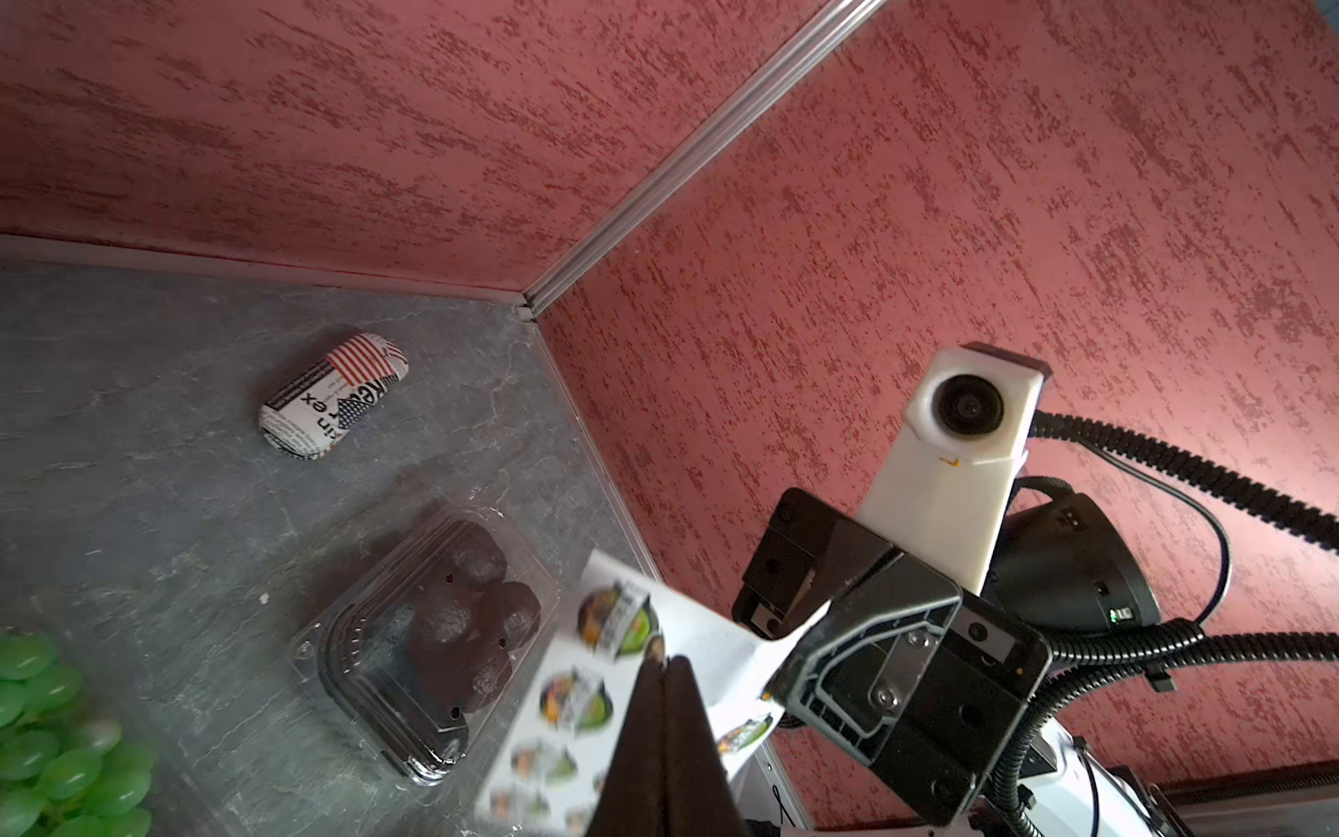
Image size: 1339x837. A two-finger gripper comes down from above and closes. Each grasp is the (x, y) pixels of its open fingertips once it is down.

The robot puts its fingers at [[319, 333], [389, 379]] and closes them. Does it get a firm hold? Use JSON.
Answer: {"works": false, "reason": "finger_hits_object"}

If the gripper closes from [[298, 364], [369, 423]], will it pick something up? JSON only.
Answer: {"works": true}

